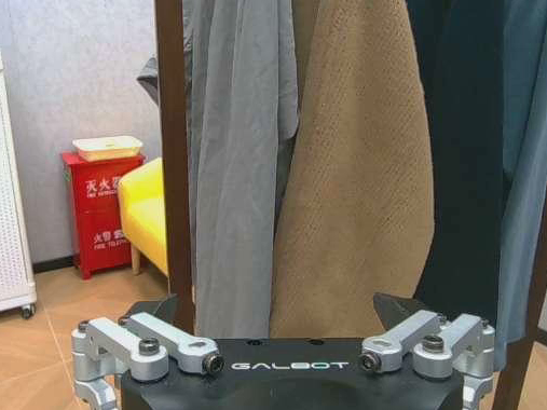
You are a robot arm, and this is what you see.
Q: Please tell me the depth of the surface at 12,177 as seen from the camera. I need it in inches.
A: 53.6 in.
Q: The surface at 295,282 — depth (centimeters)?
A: 41.3 cm.
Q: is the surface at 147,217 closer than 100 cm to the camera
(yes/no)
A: No.
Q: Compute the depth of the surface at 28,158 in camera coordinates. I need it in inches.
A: 64.1 in.
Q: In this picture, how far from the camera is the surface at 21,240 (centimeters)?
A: 142.2 cm.
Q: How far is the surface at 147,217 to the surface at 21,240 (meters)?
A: 0.434 m.
